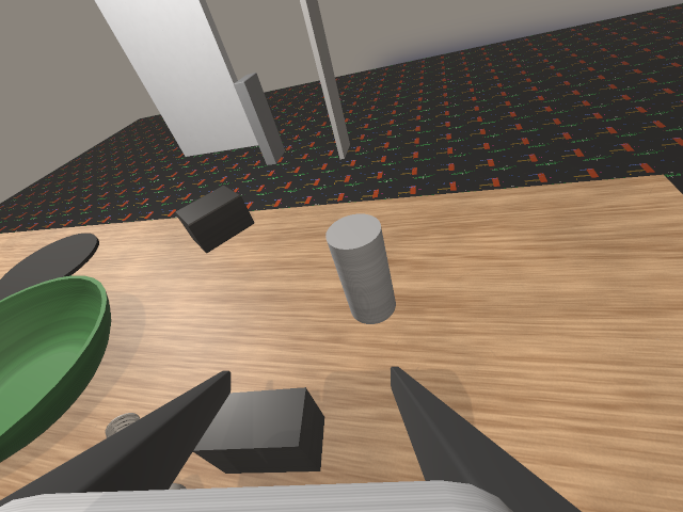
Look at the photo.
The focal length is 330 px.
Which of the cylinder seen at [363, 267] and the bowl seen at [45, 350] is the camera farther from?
the bowl

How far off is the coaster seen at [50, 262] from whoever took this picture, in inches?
13.9 in

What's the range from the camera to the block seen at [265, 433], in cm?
13.4 cm

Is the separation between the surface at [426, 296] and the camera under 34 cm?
yes

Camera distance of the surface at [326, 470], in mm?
147 mm

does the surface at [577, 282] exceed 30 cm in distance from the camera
no

